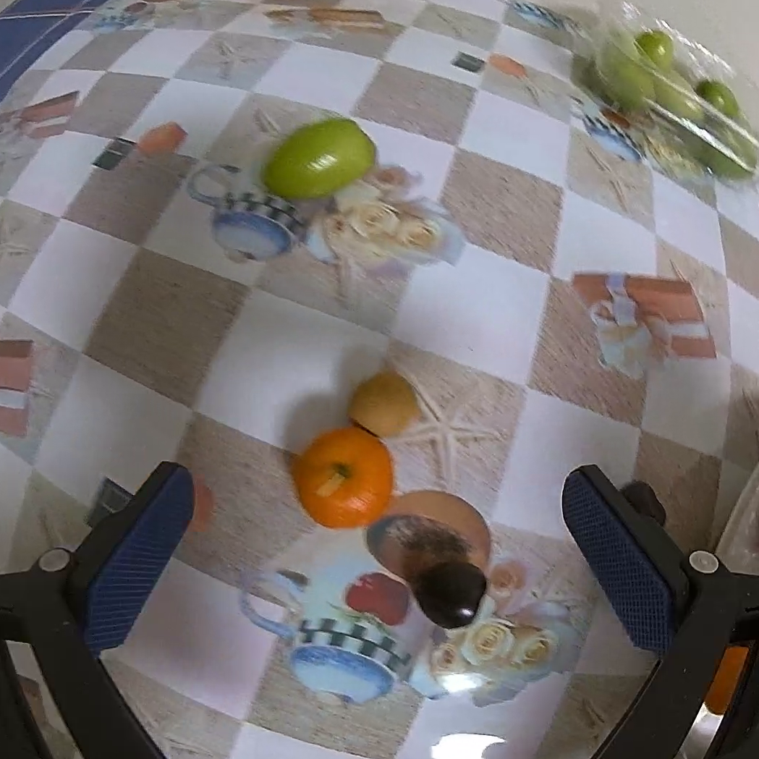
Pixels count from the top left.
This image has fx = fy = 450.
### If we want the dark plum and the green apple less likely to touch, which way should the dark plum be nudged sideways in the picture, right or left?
Right

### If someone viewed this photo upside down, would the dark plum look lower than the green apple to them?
No

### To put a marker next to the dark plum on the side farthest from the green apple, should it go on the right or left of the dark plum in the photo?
Right

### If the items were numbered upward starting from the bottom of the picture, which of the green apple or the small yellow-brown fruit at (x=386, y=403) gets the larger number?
The green apple

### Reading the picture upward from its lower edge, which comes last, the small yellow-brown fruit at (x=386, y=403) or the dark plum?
The small yellow-brown fruit

